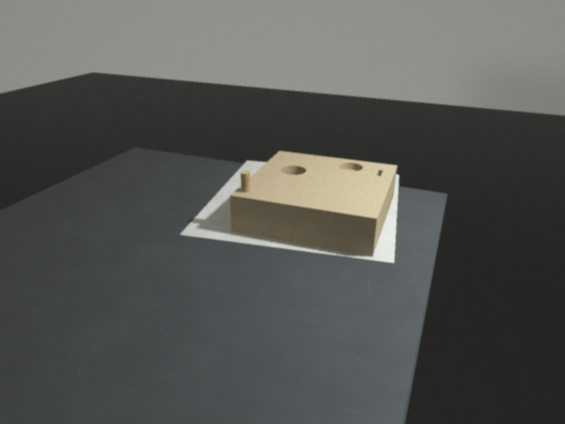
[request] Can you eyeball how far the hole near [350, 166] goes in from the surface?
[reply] 12 mm
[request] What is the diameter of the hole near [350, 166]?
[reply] 41 mm
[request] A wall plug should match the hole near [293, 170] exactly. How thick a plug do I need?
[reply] 42 mm
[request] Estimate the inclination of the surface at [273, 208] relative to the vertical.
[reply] 0 degrees
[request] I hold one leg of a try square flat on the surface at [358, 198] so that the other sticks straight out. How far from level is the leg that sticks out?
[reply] 90 degrees
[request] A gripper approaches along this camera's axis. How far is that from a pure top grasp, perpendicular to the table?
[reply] 64 degrees
